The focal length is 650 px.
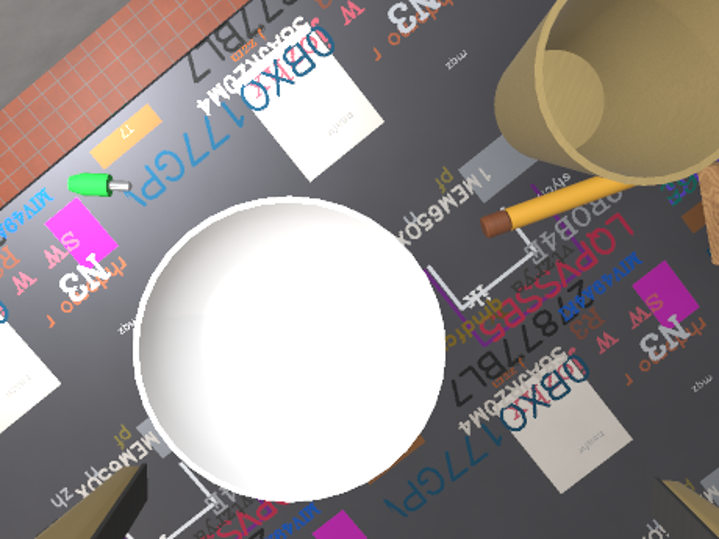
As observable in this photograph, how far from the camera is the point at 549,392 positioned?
37.2 cm

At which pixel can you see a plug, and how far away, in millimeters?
(96, 185), 331 millimeters

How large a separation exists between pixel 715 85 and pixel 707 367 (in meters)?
0.18

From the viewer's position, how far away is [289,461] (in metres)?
0.35

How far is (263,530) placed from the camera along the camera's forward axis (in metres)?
0.37

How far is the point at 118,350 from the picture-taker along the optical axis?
35.5 cm

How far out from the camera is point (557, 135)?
24.6cm

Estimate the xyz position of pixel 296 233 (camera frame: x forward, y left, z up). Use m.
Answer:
(0.338, 0.033, 0.019)

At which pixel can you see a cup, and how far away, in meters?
(636, 71), 0.316 meters

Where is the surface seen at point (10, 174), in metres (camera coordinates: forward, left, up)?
(1.023, 0.565, 0.154)

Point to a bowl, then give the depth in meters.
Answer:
[288, 349], 0.356 meters

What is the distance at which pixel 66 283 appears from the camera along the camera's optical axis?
34.9 centimetres

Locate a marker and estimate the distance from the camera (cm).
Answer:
(549,205), 34.5 cm

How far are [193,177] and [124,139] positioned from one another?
41mm

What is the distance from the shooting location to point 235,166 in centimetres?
34.5

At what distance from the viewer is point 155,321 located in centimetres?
32.8
